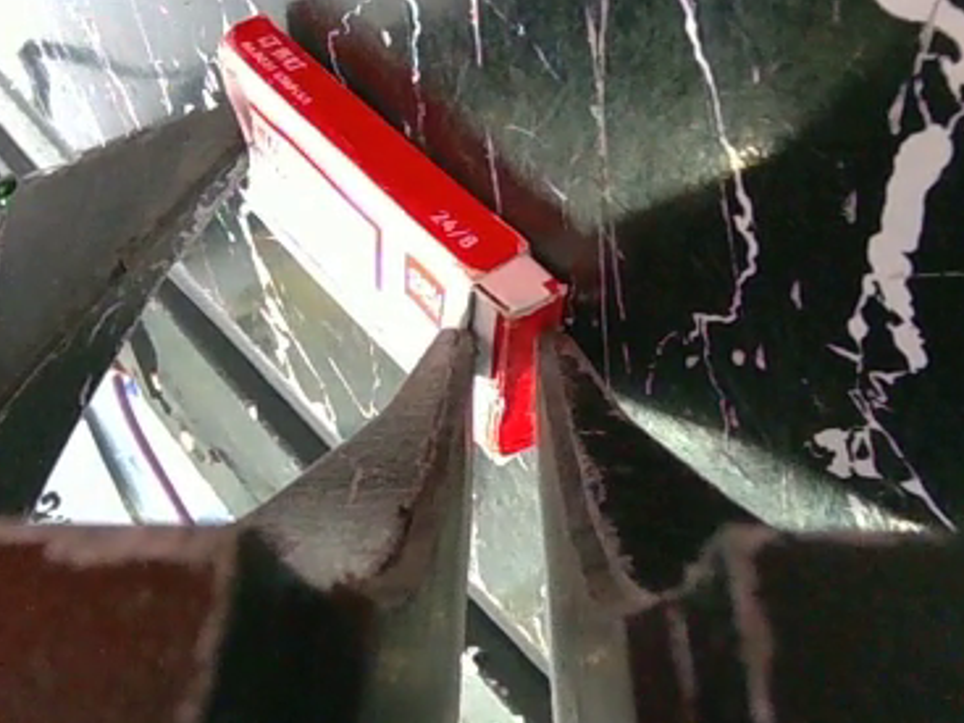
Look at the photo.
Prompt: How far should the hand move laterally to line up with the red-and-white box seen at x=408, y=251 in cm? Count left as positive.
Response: 1.5

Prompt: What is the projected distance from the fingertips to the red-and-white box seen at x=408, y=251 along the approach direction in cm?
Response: 1.3

